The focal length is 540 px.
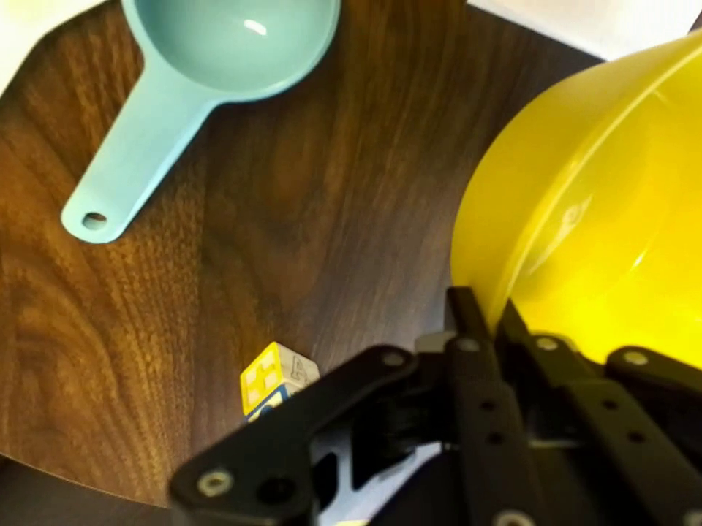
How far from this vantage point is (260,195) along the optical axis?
9.22 inches

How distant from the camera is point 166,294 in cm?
24.8

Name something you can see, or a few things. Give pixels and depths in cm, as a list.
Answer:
- round dark-brown wood-grain counter [357, 220]: 25.7 cm
- round yellow plastic bowl [665, 197]: 22.3 cm

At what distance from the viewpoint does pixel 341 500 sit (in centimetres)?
10.4

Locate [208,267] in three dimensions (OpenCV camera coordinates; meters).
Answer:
(-0.064, 0.002, 0.247)

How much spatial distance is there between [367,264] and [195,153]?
0.330 ft

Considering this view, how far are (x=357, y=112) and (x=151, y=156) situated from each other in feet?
0.276

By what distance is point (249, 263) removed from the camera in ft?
0.826

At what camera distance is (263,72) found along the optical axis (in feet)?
0.591

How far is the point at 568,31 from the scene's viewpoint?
0.236 m

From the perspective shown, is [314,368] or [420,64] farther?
[314,368]

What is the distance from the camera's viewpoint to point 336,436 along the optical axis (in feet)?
0.325

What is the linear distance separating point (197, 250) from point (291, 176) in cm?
5.3

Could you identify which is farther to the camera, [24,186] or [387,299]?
[387,299]

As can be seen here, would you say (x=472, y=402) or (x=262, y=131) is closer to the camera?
(x=472, y=402)

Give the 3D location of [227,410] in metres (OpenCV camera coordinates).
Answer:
(-0.068, 0.082, 0.302)

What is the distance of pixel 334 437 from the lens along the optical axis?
0.099 meters

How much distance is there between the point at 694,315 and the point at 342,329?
167 mm
